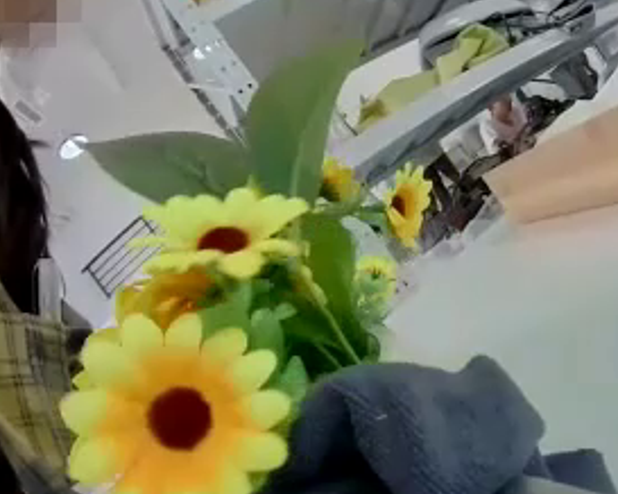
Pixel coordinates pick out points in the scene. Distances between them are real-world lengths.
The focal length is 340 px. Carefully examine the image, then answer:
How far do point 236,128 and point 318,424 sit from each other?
1.279 m

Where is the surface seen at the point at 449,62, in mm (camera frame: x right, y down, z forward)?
(320, -477, 775)

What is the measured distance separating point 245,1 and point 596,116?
73.8 cm

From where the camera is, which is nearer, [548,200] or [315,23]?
[548,200]

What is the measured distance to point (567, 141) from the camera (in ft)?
0.820

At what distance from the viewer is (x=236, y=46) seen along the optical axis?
83.9 cm

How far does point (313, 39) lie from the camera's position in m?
1.044

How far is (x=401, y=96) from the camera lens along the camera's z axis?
2.930 feet

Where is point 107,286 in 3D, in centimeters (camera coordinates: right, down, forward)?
(-426.5, 71.2, 721.2)

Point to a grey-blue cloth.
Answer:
(426, 433)

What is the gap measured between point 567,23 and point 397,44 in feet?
2.447

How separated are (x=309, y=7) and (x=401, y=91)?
333 mm

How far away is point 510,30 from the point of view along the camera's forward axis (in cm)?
82.3

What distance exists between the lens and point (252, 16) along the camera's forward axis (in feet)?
2.480

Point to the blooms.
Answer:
[179, 409]

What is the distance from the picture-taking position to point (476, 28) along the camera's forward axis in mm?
760

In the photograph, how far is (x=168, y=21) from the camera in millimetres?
1137
